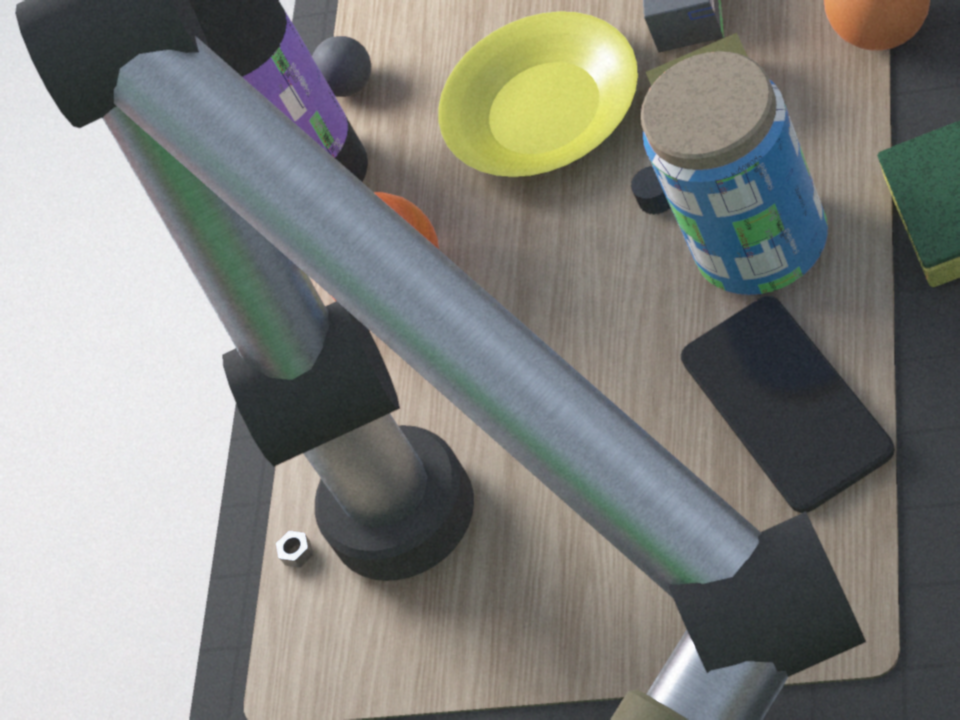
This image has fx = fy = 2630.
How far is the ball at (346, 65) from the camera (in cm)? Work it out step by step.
Physical size: about 4.1 cm
Endpoints: (330, 38), (360, 89)
Size in the image = sqrt((360 - 330)^2 + (89 - 38)^2) = 59 px
Distance from the camera = focal length * physical size / size in the image = 2630 * 4.1 / 59 = 182.8 cm
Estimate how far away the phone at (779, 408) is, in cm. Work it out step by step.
Physical size: about 7.2 cm
Endpoints: (739, 439), (833, 368)
Size in the image = sqrt((833 - 739)^2 + (439 - 368)^2) = 118 px
Distance from the camera = focal length * physical size / size in the image = 2630 * 7.2 / 118 = 160.5 cm
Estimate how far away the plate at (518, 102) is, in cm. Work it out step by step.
Physical size: about 14.0 cm
Endpoints: (444, 140), (630, 47)
Size in the image = sqrt((630 - 444)^2 + (140 - 47)^2) = 208 px
Distance from the camera = focal length * physical size / size in the image = 2630 * 14.0 / 208 = 177.0 cm
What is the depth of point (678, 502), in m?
1.32
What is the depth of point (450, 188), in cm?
177.8
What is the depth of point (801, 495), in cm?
154.6
